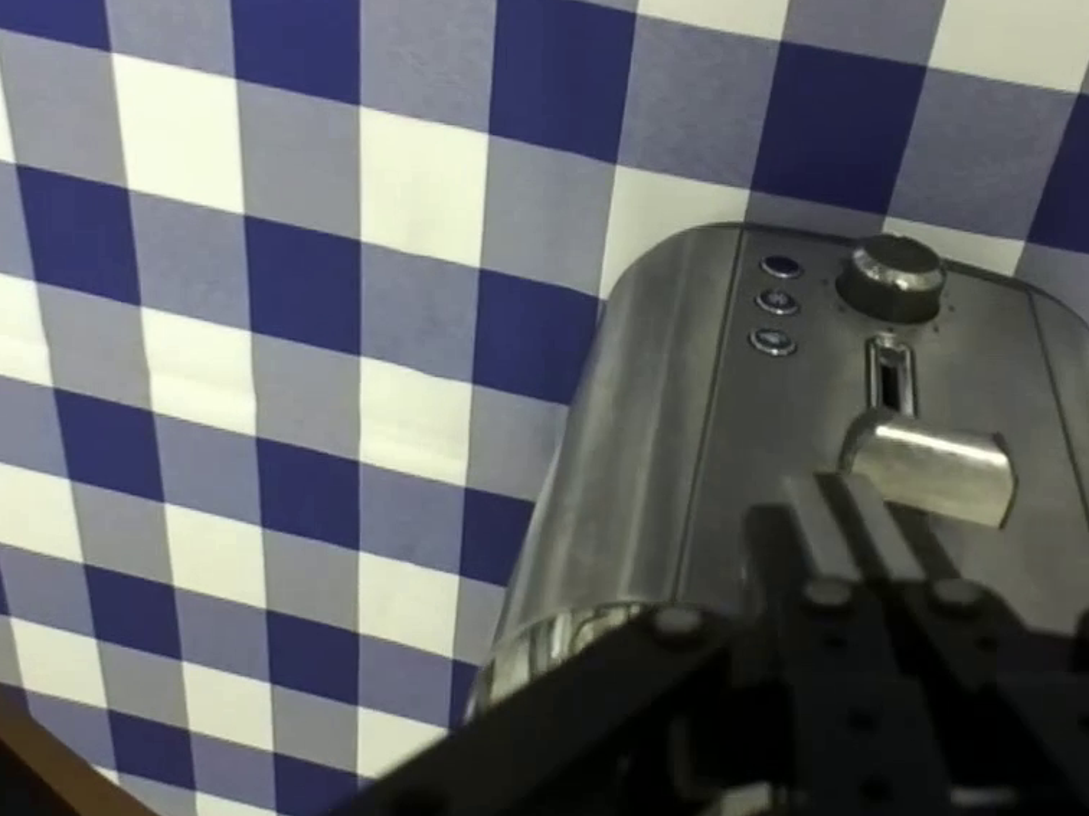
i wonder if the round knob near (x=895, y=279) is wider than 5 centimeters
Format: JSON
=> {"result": false}
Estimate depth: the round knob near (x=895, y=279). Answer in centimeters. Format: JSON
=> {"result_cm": 26.2}
